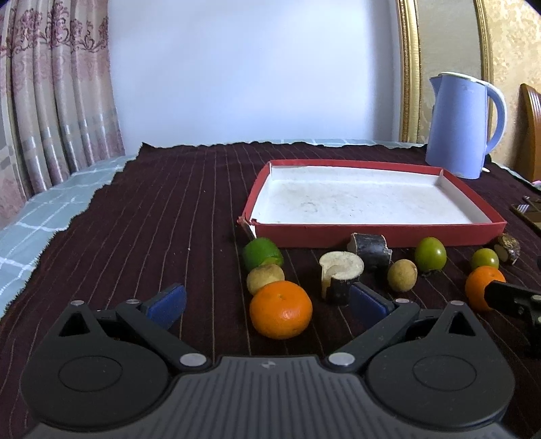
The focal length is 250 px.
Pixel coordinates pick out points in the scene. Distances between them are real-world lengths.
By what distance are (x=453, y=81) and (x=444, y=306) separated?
0.489m

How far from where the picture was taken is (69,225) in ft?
1.055

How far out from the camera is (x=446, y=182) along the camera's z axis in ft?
1.172

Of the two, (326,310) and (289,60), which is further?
(289,60)

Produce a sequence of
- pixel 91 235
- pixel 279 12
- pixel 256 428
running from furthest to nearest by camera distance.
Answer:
pixel 279 12, pixel 91 235, pixel 256 428

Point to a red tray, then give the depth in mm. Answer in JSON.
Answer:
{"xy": [372, 229], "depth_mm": 228}

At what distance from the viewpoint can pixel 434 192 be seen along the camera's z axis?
0.358 meters

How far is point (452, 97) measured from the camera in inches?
15.14

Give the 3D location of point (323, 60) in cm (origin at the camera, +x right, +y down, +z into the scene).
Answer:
(19.8, -60.0, 76.9)

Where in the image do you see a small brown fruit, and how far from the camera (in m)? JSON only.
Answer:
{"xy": [264, 278], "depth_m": 0.193}

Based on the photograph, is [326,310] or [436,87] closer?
[326,310]

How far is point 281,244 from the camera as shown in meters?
0.250

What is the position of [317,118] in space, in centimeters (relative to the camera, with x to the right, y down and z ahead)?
(18.6, -40.5, 89.1)

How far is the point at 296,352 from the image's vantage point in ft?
0.508

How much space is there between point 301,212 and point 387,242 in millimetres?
119

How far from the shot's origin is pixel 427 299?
0.182 metres

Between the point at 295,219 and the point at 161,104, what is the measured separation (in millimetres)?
948

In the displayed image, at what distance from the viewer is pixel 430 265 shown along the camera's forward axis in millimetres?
200

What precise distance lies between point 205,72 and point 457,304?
3.447 feet
